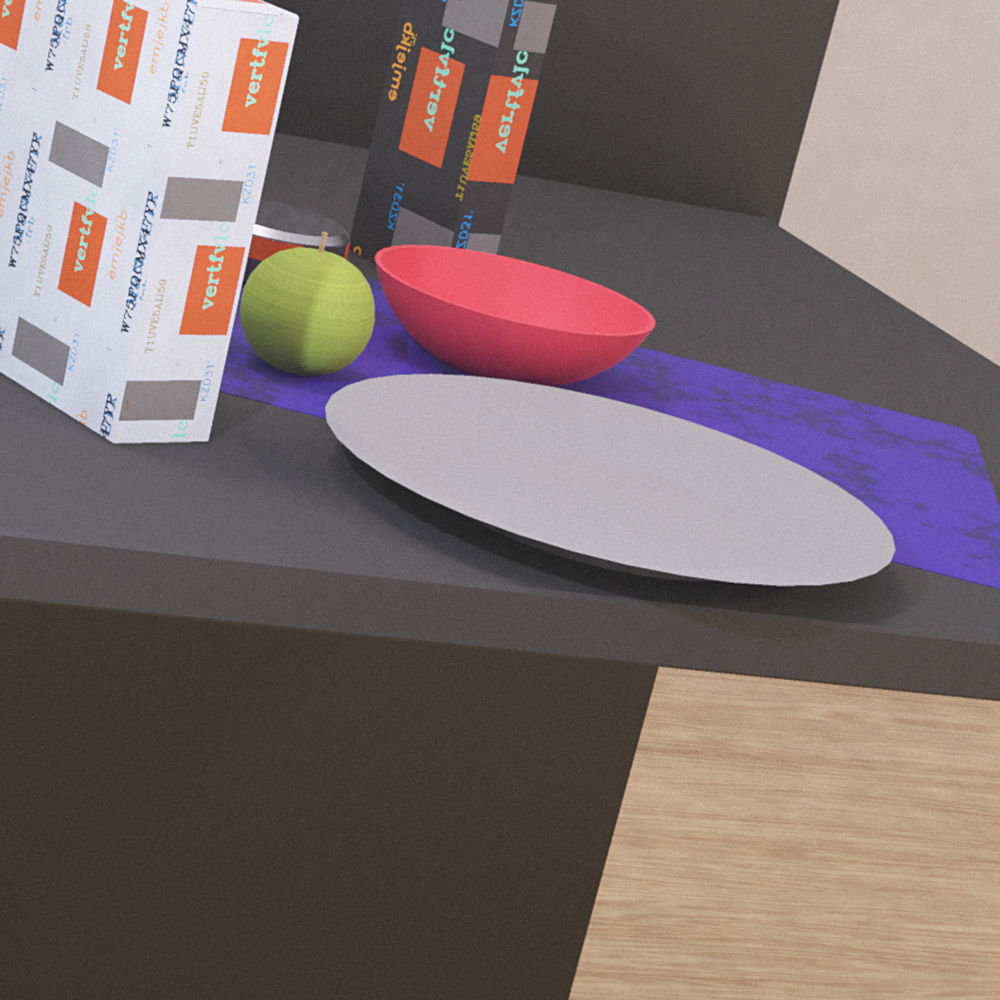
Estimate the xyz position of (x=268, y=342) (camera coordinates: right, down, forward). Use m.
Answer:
(-0.114, -0.077, 1.334)

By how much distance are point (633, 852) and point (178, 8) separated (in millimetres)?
1956

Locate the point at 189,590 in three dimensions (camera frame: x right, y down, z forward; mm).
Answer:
(-123, 36, 1079)

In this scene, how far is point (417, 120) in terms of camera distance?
161.2cm

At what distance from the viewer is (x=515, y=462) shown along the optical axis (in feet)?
4.22

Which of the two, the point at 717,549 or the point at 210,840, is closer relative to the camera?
the point at 717,549

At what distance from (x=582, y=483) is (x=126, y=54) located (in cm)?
29.5

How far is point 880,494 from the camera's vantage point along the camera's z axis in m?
1.41

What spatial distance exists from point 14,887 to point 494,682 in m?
0.41

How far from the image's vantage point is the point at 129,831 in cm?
214.7

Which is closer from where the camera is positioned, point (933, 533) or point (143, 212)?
point (143, 212)

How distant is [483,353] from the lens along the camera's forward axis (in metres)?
1.41

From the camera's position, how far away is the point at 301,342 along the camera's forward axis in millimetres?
1329

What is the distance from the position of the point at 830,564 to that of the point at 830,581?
0.05 metres

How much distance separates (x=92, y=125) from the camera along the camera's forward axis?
1.18 m

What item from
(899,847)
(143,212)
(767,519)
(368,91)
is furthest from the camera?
(899,847)

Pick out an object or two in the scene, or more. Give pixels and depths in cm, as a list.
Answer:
- plate [609,481]: 129.4 cm

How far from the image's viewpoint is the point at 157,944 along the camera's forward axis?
219.1 cm
